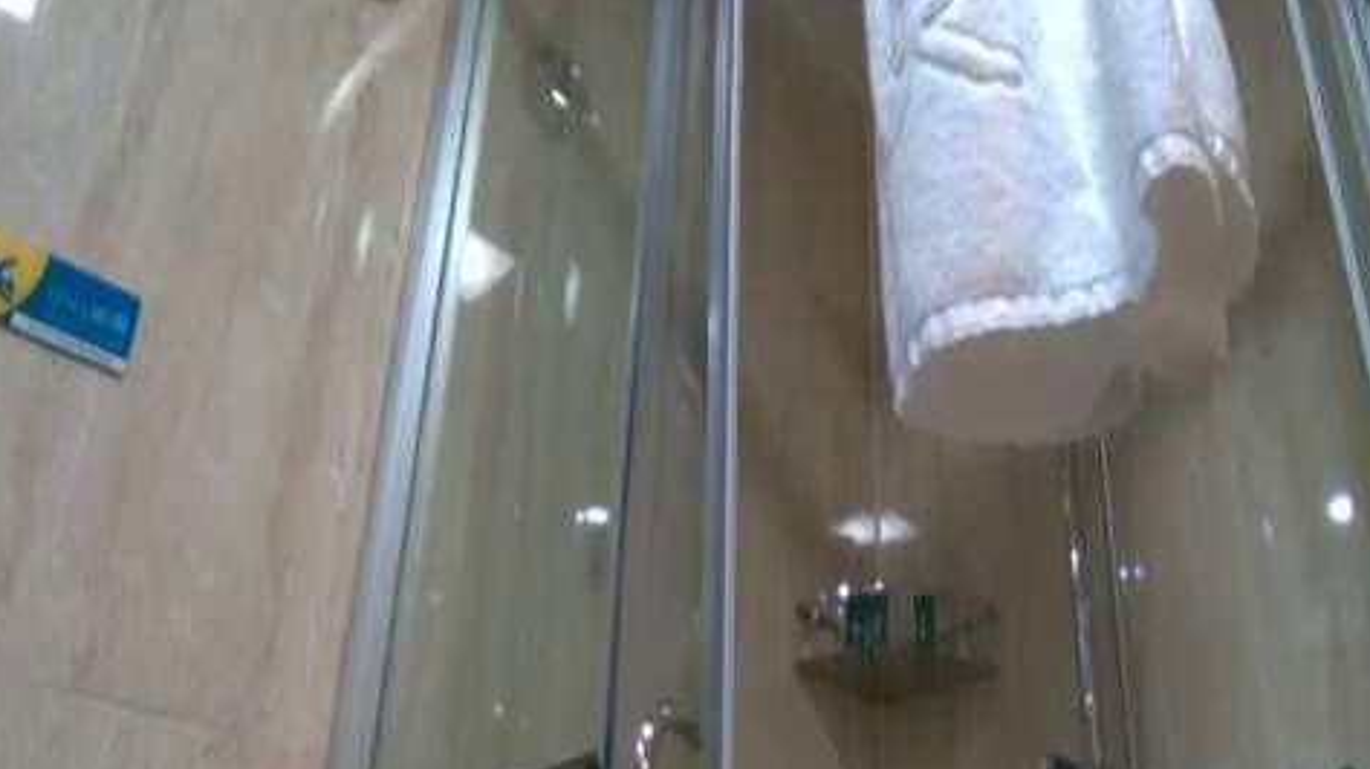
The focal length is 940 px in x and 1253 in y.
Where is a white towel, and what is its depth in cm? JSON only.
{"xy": [1067, 224], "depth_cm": 52.2}
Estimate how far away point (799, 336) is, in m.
1.540
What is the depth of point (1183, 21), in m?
0.505
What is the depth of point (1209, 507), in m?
1.209
